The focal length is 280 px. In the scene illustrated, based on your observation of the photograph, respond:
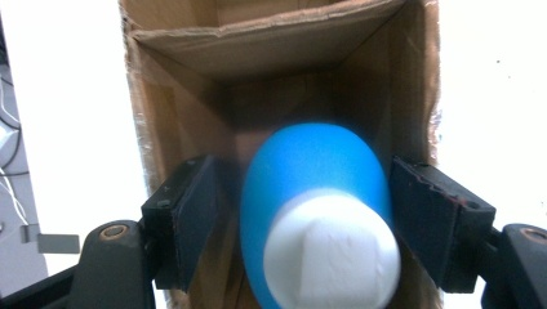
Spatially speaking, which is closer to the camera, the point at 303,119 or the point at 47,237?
the point at 303,119

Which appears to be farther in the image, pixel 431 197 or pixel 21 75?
pixel 21 75

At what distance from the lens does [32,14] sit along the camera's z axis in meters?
0.267

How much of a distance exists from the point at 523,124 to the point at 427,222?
27.9 cm

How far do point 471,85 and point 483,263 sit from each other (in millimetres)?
255

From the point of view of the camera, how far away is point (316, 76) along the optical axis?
0.829 ft

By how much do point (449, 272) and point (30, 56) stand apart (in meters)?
0.368

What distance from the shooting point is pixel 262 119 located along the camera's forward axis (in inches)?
10.27

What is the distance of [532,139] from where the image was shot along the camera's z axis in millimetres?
270

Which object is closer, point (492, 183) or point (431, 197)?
point (431, 197)

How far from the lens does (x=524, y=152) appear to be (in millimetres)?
272

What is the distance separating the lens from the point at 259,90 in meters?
0.258

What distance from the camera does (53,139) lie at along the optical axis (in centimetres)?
27.9

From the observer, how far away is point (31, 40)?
27.0cm

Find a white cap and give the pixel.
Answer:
[316, 219]

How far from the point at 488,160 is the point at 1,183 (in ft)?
1.652

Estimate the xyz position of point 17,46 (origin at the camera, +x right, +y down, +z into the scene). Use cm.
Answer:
(-24.9, -10.5, 27.1)

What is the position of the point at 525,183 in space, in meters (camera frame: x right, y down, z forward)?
(0.248, 0.028, 0.274)
